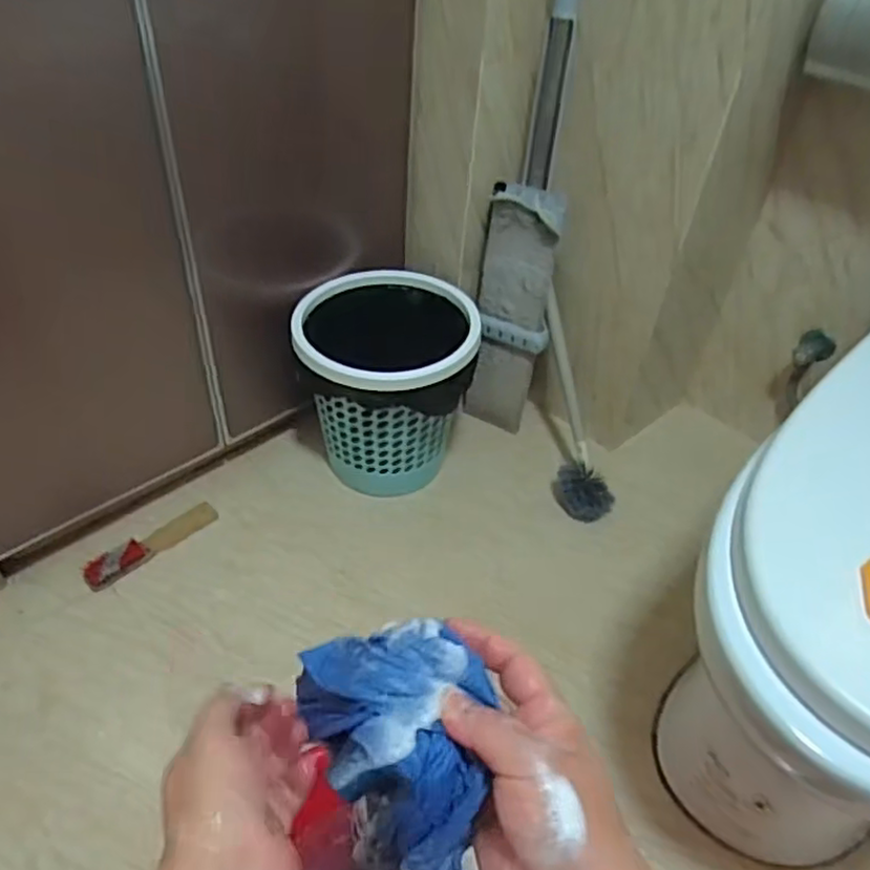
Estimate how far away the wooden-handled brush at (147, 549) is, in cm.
106.8
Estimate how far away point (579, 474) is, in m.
1.058
